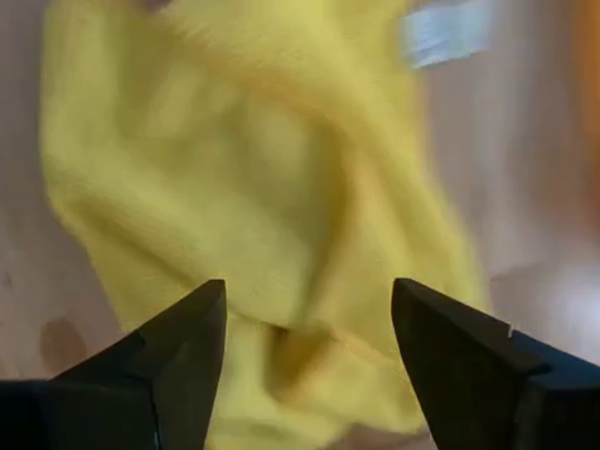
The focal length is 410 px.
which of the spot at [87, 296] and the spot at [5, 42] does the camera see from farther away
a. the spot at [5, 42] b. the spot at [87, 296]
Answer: b
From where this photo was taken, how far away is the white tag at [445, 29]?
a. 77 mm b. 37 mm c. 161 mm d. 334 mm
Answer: c
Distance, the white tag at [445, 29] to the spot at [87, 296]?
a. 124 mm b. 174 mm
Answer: b
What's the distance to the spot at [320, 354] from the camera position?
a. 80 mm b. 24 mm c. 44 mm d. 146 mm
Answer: d
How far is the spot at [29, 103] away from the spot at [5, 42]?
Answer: 20 mm.
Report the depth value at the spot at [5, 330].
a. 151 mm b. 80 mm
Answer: a
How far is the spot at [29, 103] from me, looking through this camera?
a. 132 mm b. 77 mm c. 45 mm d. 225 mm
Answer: a
